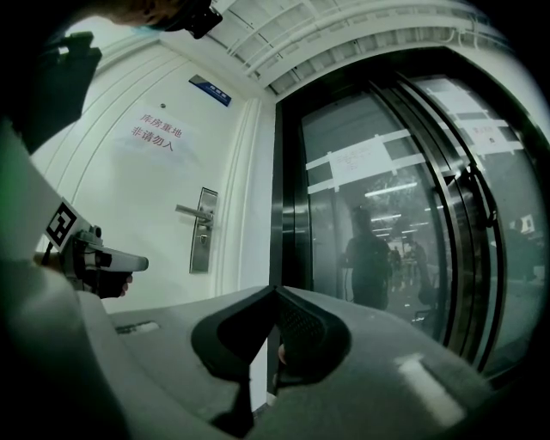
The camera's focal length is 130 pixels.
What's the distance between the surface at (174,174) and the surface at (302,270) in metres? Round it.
0.73 m
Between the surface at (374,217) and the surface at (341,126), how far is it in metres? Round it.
0.63 m
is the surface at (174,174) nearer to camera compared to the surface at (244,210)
yes
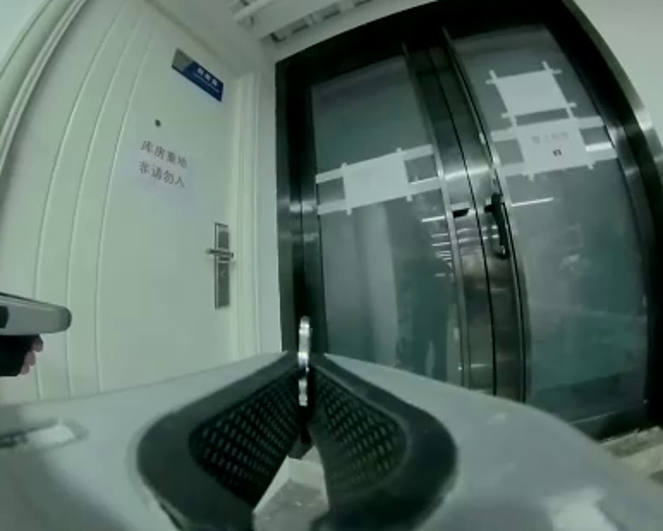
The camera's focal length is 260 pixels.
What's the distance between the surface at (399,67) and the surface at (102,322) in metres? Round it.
1.70 m
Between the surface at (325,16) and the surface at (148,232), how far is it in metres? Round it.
1.70 m
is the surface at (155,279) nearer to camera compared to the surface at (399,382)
no
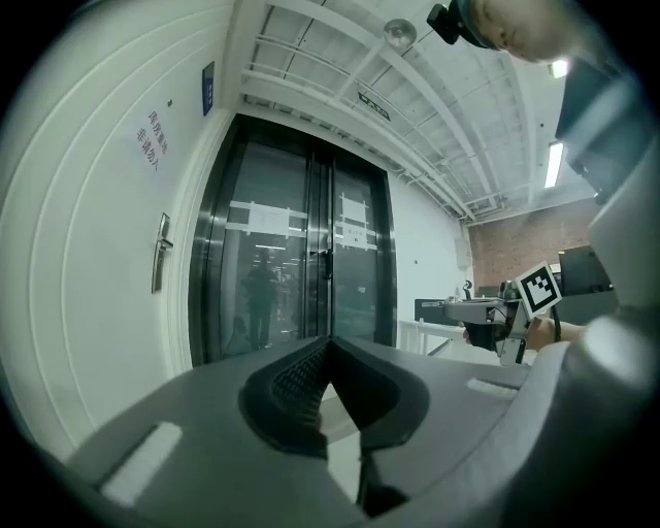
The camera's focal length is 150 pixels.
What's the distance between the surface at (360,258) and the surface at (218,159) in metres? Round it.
1.50 m
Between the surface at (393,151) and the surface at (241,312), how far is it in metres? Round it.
2.18 m
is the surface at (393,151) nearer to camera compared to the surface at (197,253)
no
